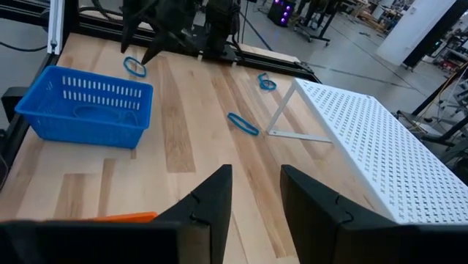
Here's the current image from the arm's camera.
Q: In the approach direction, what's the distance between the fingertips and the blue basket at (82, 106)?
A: It's 11 inches.
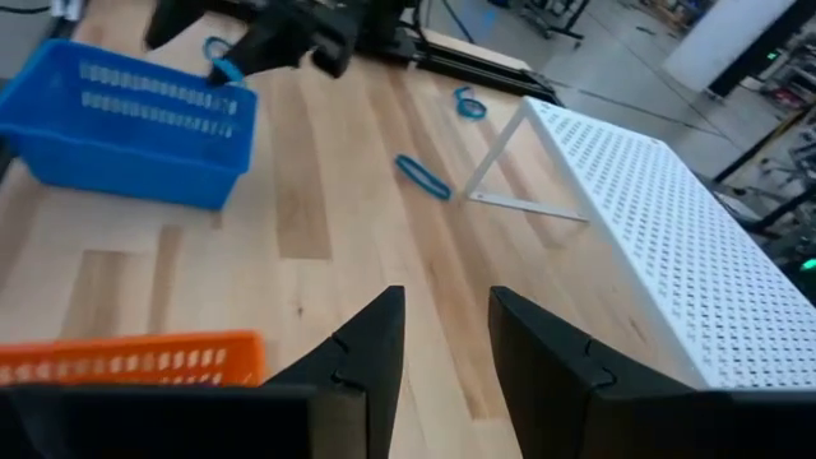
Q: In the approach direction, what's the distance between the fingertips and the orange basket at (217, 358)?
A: It's 4 inches.
